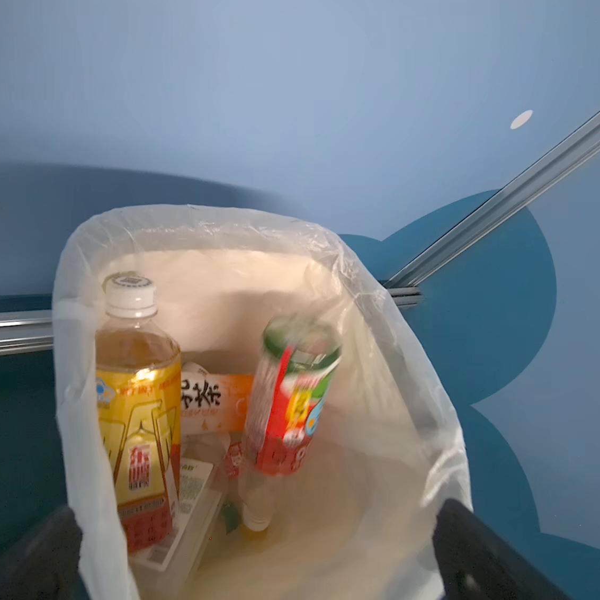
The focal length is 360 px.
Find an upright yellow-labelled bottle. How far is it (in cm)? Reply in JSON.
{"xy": [136, 393], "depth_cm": 21.0}
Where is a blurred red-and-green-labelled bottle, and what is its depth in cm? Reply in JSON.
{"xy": [290, 398], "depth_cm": 24.6}
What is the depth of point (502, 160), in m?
0.477
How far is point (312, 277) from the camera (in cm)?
29.2
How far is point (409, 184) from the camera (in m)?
0.443
